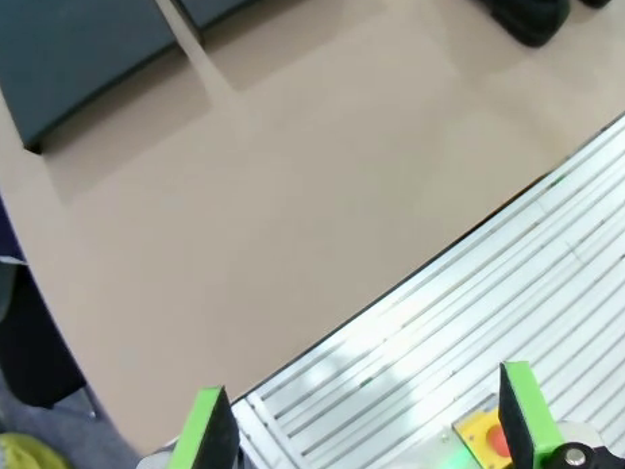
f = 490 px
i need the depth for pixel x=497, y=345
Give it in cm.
It's 61.5 centimetres away.
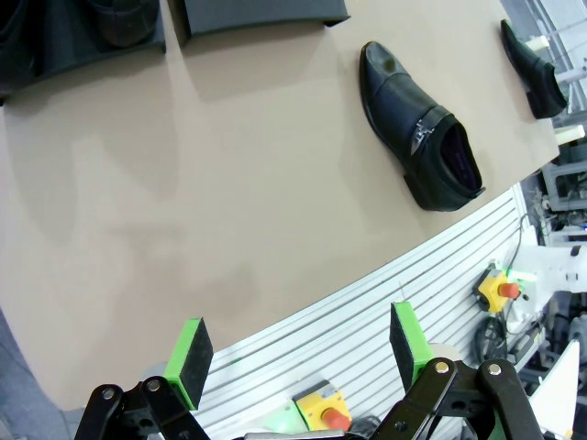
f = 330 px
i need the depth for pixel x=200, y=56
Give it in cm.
It's 37.1 centimetres away.
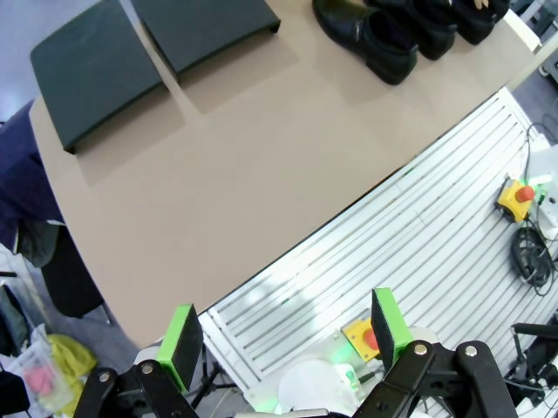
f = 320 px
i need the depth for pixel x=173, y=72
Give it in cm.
It's 53.3 centimetres away.
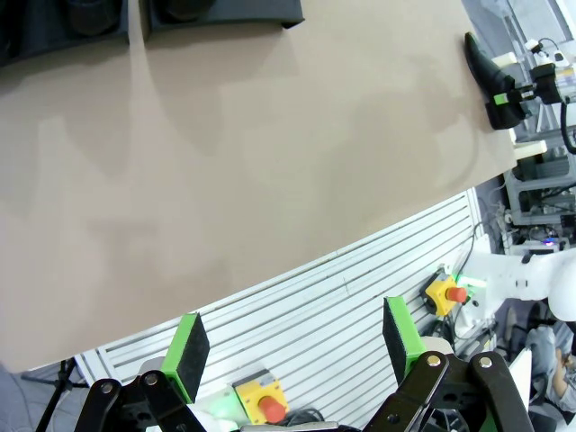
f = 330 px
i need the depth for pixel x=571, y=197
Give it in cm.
It's 178.3 centimetres away.
